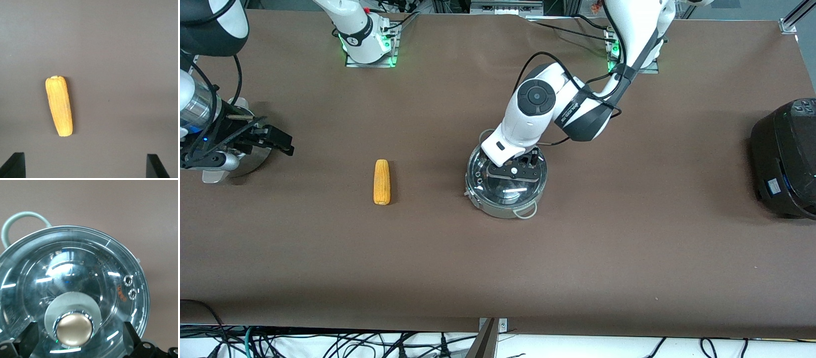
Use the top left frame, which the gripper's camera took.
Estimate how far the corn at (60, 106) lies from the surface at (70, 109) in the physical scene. around 0.033m
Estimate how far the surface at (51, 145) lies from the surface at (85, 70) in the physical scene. around 0.224m
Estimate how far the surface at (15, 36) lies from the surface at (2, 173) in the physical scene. around 0.460m
